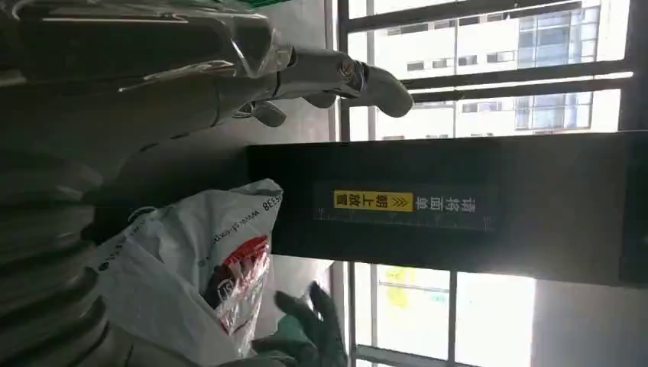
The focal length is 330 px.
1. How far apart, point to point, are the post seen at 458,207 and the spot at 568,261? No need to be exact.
112 millimeters.
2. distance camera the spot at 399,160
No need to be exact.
360 millimeters.
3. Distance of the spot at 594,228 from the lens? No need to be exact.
301 millimeters.
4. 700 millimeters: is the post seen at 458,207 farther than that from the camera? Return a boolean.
False
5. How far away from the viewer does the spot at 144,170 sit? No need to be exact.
294 millimeters.
